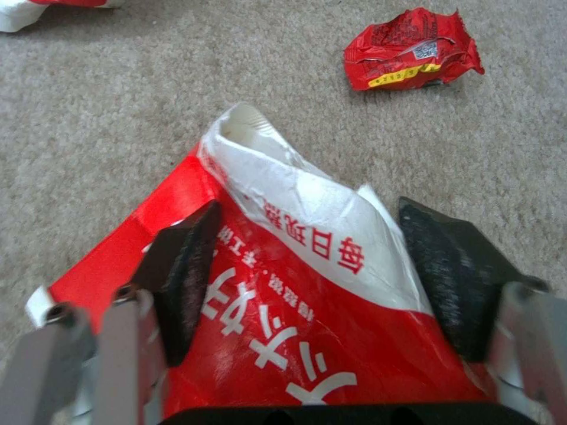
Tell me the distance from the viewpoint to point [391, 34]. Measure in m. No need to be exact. Point [391, 34] has a depth from the camera of 0.20 metres.
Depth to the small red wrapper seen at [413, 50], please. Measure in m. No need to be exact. The distance from the camera to the small red wrapper seen at [413, 50] is 0.19 metres.
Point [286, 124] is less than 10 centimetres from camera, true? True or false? false
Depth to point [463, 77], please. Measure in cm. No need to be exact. Point [463, 77] has a depth from the camera of 20 centimetres.
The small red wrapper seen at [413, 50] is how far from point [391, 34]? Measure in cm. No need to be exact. The distance from point [391, 34] to the small red wrapper seen at [413, 50] is 2 centimetres.
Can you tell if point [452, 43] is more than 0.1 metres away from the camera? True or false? true
